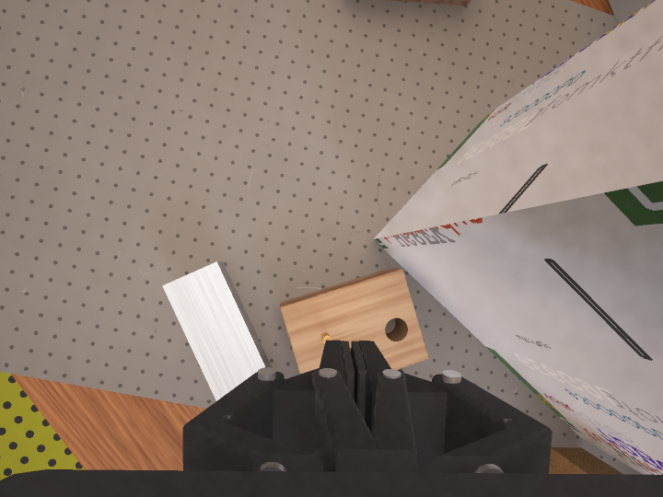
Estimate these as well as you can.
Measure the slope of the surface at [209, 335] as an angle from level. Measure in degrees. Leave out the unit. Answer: 0
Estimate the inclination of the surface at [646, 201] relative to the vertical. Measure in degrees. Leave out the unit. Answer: 0
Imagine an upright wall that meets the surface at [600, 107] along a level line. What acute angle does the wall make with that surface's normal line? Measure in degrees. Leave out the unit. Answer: 90
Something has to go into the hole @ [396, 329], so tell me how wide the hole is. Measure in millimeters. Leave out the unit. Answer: 12
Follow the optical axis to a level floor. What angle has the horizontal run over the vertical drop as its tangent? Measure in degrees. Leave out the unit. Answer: 8
